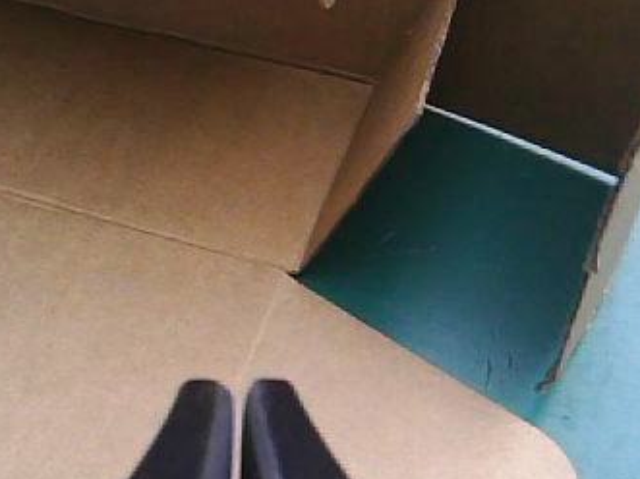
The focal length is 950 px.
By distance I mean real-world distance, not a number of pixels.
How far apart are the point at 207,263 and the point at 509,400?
102 mm

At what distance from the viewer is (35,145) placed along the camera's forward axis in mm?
339

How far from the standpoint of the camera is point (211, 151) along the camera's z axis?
13.47 inches

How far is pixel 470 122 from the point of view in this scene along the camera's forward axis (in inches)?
14.18

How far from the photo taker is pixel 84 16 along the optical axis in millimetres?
386

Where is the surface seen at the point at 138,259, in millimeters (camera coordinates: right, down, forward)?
(-60, 7, 310)

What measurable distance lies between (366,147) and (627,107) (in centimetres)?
8.6

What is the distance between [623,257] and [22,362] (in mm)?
195

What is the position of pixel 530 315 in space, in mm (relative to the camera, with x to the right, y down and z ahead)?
(65, 24, 308)

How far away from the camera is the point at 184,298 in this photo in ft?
0.991

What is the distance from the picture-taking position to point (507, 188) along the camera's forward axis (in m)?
0.341

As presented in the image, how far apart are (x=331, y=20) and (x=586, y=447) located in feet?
0.552

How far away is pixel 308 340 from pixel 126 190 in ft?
0.283

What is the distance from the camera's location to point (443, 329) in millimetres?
303

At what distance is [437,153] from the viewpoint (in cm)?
35.0

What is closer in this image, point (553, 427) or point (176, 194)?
point (553, 427)

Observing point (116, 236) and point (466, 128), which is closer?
point (116, 236)

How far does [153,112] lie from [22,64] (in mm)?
60

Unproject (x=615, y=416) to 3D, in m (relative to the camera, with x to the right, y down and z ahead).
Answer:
(0.084, 0.050, 0.289)

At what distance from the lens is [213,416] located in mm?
106

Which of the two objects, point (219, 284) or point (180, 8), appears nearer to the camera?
point (219, 284)
